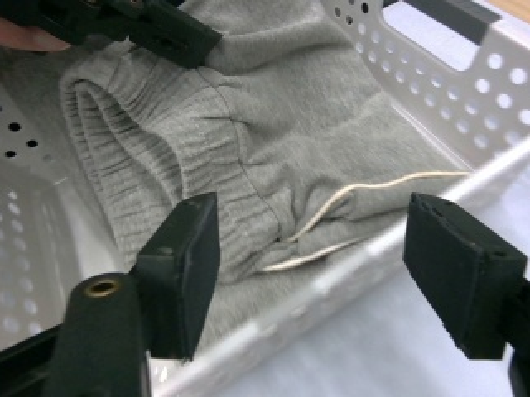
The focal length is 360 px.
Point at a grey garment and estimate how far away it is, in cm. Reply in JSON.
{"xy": [269, 128], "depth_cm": 20.9}
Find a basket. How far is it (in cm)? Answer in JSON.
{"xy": [489, 111], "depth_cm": 20.1}
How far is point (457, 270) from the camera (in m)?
0.08
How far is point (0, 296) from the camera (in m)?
0.18
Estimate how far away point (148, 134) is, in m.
0.19
